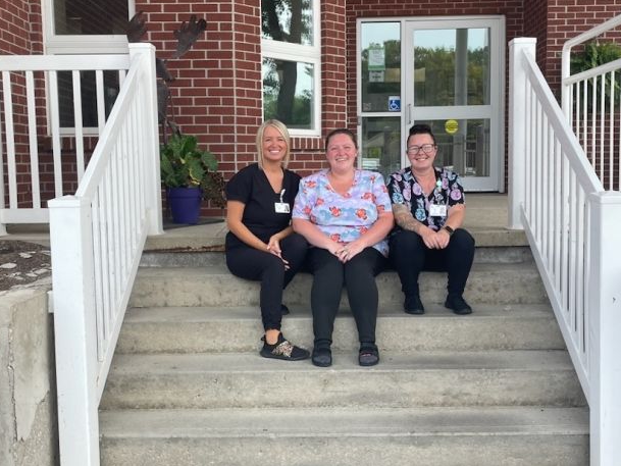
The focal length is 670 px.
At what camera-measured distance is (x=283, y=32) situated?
205 inches

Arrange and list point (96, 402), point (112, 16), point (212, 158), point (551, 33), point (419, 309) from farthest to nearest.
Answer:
point (551, 33), point (112, 16), point (212, 158), point (419, 309), point (96, 402)

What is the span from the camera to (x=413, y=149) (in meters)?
3.22

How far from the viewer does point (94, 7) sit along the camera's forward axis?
16.1 ft

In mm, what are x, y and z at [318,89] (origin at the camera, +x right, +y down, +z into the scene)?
(66, -1155, 5370)

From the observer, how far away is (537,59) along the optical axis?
643cm

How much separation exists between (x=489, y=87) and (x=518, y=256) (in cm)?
413

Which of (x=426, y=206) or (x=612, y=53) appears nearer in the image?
(x=426, y=206)

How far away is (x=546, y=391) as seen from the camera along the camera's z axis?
8.75 feet

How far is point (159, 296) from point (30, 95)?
1.48 m

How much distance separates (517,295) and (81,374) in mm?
1964

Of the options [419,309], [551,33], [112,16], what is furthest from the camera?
[551,33]

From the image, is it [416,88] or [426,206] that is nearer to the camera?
[426,206]

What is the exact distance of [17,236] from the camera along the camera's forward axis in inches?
156

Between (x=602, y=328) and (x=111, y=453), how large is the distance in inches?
71.1

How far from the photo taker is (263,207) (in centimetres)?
317

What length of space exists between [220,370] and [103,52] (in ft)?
10.2

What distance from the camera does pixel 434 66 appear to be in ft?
23.4

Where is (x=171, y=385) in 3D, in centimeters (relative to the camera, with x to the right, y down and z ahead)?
(-55, 61, 269)

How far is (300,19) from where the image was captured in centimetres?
529

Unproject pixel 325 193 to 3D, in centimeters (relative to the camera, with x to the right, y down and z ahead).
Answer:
(7, -18, 310)

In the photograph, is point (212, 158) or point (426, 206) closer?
point (426, 206)

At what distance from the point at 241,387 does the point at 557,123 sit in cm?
170
